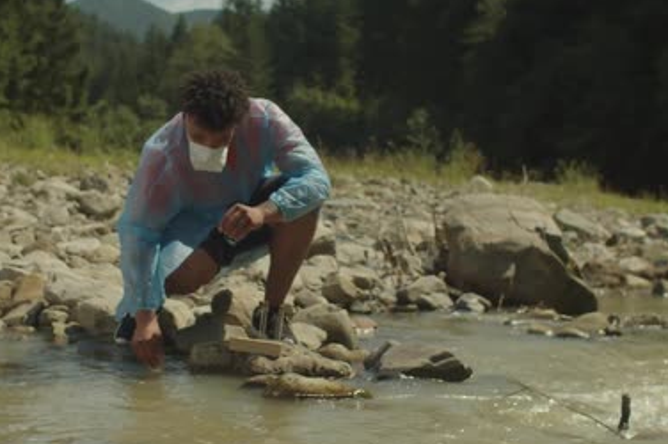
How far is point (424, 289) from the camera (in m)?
5.957
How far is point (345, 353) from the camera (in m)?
4.195
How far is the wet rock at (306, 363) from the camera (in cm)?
379.9
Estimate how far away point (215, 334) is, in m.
4.199
